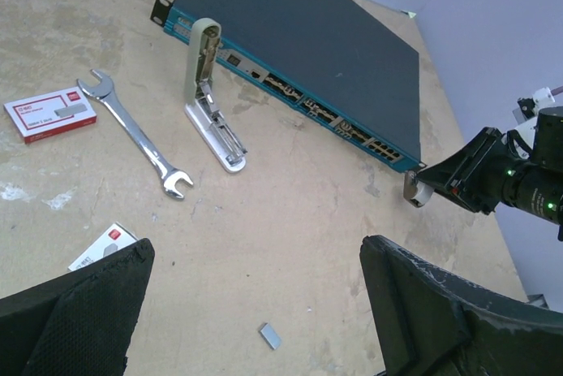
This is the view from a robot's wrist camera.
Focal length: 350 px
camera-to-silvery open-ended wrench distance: 38.3 cm
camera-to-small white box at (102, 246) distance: 31.6 cm
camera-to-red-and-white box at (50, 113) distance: 33.4 cm
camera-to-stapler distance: 41.2 cm
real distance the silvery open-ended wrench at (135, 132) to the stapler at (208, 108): 8.7 cm
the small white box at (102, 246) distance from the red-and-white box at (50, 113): 14.0 cm
